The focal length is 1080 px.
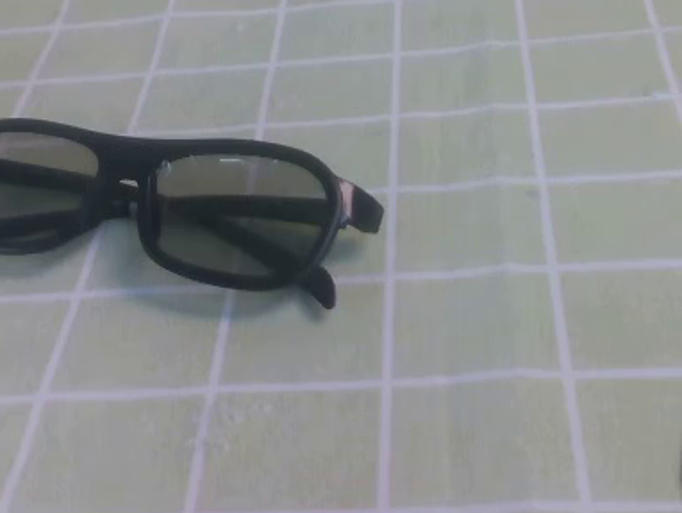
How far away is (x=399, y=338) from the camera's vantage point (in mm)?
314

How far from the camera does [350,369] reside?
0.308 metres

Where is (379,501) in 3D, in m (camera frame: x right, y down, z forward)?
(0.010, 0.061, 0.275)

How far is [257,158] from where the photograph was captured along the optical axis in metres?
0.364

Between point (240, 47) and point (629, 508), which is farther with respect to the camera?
point (240, 47)

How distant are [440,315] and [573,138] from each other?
3.66 inches

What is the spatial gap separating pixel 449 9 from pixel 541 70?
60 millimetres

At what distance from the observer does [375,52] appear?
0.425 meters

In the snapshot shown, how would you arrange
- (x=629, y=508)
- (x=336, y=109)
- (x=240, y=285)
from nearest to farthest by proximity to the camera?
(x=629, y=508)
(x=240, y=285)
(x=336, y=109)

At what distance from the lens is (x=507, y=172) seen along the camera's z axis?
14.22 inches

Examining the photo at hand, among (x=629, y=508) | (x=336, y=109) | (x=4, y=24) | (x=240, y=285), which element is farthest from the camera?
(x=4, y=24)

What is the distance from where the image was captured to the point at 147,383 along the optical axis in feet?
1.033

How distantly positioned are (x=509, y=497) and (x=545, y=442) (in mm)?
19

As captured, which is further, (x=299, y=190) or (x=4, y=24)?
(x=4, y=24)

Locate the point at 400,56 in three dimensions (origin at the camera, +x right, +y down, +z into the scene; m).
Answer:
(0.023, -0.078, 0.421)

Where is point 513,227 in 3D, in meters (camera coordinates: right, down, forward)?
(0.055, -0.009, 0.341)

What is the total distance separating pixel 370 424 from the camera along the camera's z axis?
0.293 m

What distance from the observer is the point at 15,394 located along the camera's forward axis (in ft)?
1.046

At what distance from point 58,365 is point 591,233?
0.166 m

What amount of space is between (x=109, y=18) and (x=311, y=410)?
0.245m

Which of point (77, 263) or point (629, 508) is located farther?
point (77, 263)

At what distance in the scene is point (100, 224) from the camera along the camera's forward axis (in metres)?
0.370

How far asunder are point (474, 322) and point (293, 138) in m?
0.114
